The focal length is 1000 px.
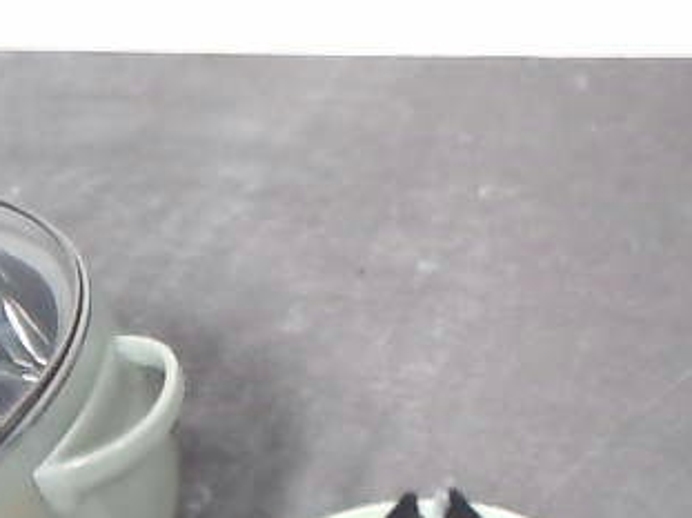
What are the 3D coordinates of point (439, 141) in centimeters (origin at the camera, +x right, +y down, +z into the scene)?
(6.6, -8.3, 70.5)

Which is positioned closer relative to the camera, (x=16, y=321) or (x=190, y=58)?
(x=16, y=321)

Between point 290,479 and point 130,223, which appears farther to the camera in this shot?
point 130,223

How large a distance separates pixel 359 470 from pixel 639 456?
132 millimetres

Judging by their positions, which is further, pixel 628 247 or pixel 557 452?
pixel 628 247

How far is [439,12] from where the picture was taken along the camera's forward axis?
2.619 feet

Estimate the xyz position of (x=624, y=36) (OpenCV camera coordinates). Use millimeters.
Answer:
(211, -169, 759)

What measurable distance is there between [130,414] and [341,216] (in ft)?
0.970

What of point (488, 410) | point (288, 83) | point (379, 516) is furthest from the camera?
point (288, 83)

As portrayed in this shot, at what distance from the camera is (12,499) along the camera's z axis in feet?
1.091

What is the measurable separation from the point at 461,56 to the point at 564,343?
35.3cm

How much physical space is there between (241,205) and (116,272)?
0.094 metres

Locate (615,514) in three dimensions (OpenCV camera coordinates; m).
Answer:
(0.118, 0.113, 0.428)

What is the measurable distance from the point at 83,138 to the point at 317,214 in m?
0.232

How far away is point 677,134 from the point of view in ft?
2.170

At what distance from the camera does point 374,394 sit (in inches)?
20.27

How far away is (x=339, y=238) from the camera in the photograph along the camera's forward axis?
63.1cm

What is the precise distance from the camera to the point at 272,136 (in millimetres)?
749

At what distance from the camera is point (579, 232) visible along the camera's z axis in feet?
1.951

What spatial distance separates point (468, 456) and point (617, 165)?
0.262 meters

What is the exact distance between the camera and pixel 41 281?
0.419m

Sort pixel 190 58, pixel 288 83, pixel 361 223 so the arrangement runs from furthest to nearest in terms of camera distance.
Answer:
1. pixel 190 58
2. pixel 288 83
3. pixel 361 223

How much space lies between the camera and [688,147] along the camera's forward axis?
0.645m
